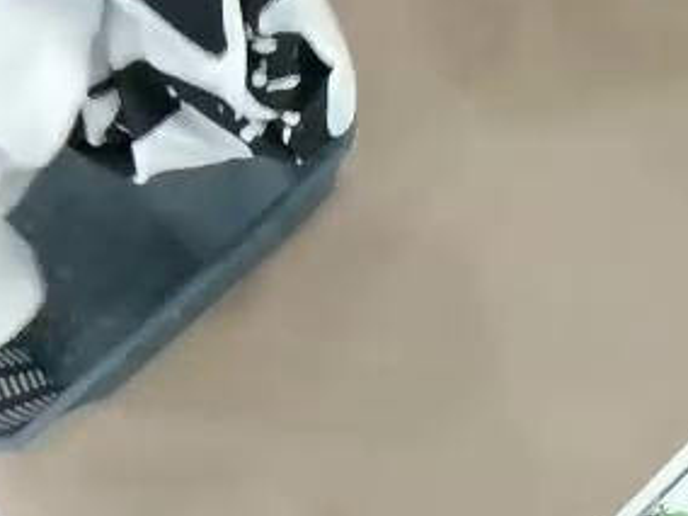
Does the spot at column 558, row 304 sit beyond the 8 inches mark from the camera? Answer: Yes.
What's farther from the viewpoint: the spot at column 8, row 132 or the spot at column 631, row 185? Answer: Of the two, the spot at column 8, row 132 and the spot at column 631, row 185, the farther is the spot at column 631, row 185.
please estimate depth for the spot at column 572, row 71 Answer: The distance from the camera to the spot at column 572, row 71 is 19 inches.
